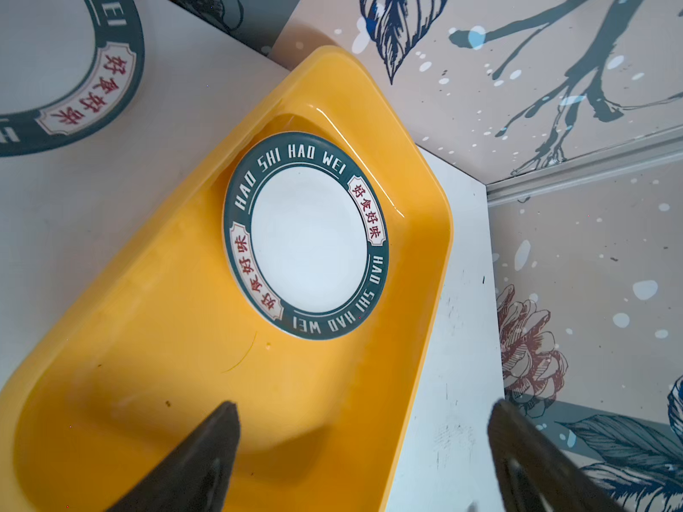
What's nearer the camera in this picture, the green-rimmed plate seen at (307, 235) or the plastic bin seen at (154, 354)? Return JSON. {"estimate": "plastic bin"}
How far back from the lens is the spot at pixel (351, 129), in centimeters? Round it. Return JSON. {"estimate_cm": 32}
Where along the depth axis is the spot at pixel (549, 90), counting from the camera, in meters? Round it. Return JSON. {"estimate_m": 0.37}
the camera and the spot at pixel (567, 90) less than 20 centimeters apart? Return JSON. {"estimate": false}
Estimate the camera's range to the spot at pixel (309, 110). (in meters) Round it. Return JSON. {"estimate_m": 0.30}
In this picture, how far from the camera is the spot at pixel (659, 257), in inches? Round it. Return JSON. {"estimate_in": 18}
